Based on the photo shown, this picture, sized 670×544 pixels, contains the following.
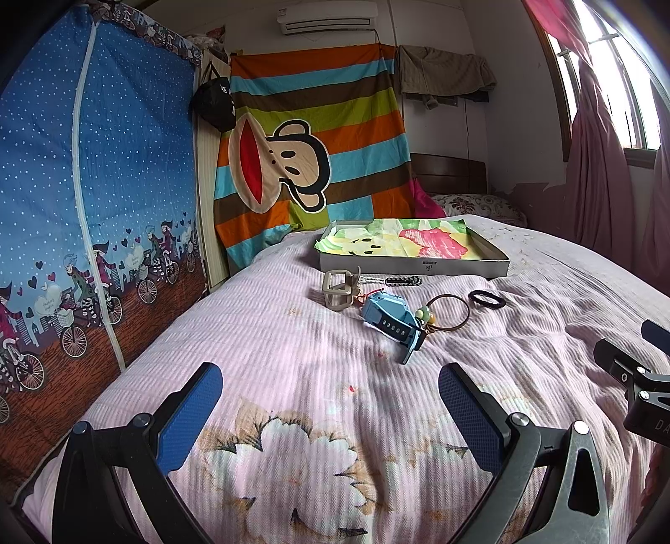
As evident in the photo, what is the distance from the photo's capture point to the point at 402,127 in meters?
1.43

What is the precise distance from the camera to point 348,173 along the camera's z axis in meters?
1.56

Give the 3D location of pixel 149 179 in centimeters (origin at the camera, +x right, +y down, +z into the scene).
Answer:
(-69.5, -43.0, 73.3)

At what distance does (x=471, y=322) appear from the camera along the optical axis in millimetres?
281

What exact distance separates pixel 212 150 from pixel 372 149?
40.44 inches

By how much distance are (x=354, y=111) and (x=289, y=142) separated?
0.51m

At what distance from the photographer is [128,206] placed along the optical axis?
2.110 feet

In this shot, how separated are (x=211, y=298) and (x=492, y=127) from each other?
86.10 inches

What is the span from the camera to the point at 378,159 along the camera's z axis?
1.51 meters

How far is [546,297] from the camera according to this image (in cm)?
28.7

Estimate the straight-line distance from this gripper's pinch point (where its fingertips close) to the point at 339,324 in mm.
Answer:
146

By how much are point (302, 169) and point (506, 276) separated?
4.748 feet

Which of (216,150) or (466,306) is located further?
(216,150)

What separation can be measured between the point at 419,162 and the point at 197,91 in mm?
1516

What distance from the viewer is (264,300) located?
0.972ft

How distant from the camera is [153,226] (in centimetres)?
77.7

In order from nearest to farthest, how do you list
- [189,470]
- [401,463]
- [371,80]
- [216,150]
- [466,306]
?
[189,470] < [401,463] < [466,306] < [216,150] < [371,80]

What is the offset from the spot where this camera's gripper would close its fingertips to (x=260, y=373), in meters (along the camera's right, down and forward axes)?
(-0.055, 0.029, 0.058)

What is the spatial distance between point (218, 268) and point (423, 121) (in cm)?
178.4

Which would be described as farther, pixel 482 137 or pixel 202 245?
pixel 482 137

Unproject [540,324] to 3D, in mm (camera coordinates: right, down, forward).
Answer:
(273, 42, 252)

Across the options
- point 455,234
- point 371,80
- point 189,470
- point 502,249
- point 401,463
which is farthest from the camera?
point 371,80

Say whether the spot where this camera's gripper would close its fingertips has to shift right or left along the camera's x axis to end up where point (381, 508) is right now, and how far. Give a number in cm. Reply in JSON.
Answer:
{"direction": "right", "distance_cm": 2.8}

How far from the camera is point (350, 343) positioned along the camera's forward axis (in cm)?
24.7

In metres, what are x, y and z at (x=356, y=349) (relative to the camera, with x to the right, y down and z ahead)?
(0.024, 0.055, 0.242)

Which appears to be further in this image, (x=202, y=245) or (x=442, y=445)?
(x=202, y=245)

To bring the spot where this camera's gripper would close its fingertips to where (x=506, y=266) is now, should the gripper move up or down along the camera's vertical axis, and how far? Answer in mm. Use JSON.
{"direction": "up", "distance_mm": 79}
